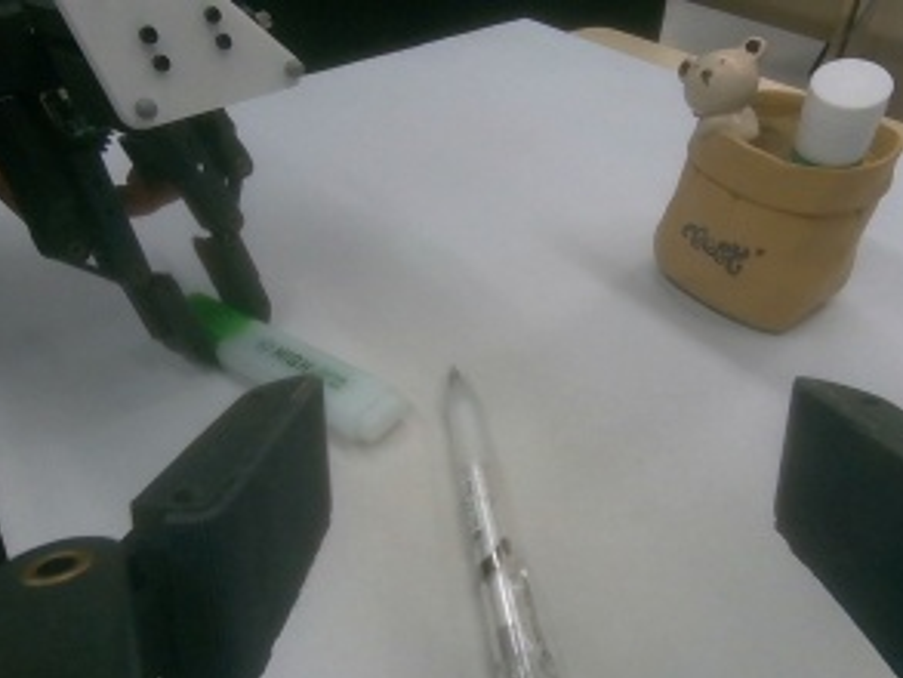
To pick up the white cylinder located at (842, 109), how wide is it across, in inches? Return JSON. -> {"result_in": 1.0}
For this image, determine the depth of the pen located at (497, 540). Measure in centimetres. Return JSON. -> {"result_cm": 20.3}
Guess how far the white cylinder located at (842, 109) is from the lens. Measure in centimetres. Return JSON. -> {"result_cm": 22.0}
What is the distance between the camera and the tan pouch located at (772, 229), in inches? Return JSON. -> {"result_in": 10.2}
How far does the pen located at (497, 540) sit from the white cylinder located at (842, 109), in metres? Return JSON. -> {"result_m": 0.180}
